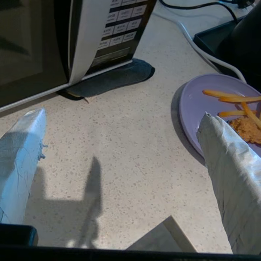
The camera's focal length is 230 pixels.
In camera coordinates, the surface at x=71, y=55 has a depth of 26 cm.
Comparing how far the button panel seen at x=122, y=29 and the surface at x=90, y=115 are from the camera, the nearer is the button panel seen at x=122, y=29.
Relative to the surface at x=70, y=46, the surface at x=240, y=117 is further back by 15 cm.
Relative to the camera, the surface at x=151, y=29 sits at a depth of 50 cm.
